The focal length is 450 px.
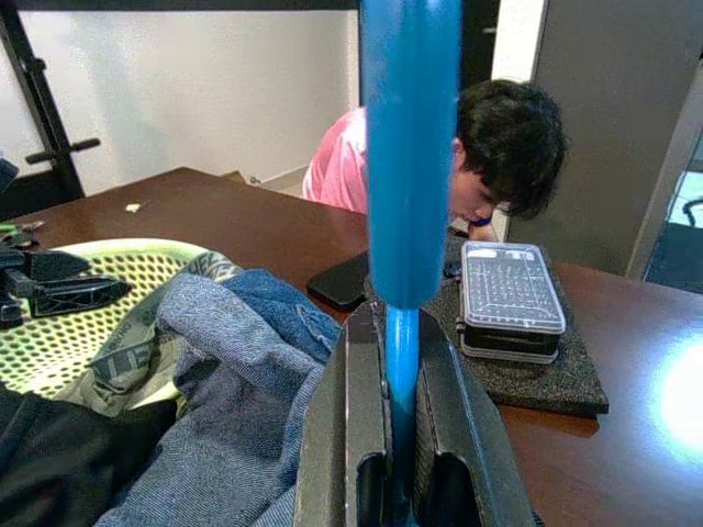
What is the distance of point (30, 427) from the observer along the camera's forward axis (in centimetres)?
18.8

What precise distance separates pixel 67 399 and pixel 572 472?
41.5 cm

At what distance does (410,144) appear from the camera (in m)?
0.063

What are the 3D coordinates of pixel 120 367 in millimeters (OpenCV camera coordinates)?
(-198, 94, 379)

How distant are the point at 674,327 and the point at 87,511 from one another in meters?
0.553

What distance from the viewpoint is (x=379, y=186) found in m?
0.067

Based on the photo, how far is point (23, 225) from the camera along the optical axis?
78.2 centimetres

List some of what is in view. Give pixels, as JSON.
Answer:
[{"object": "hanger", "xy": [401, 363]}]

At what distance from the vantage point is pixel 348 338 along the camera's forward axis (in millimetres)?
86

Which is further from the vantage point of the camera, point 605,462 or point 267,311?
point 605,462

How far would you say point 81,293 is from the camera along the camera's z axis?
1.308 ft

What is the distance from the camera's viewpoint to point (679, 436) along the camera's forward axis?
36.1cm

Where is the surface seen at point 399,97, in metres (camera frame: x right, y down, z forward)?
(0.007, -0.022, 0.061)

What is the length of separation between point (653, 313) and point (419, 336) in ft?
1.776

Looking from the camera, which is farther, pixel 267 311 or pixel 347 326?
pixel 267 311

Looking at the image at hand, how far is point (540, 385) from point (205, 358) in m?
0.298

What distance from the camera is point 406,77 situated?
0.198ft
